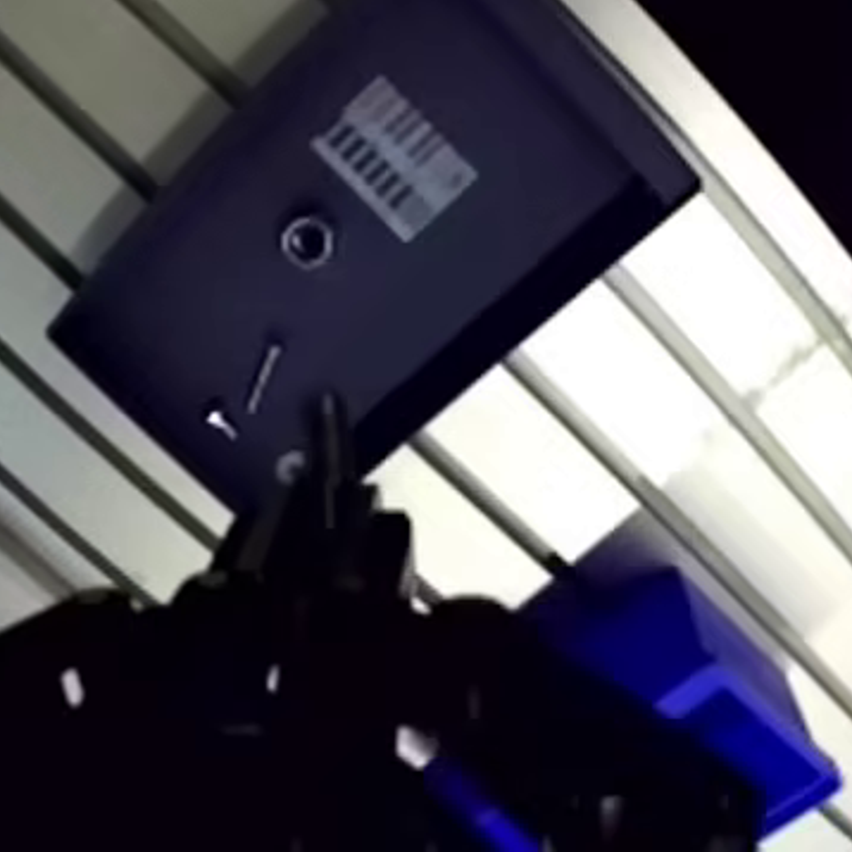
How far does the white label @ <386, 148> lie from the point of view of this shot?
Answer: The white label @ <386, 148> is at a depth of 31 centimeters.
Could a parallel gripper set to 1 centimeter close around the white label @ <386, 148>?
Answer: No
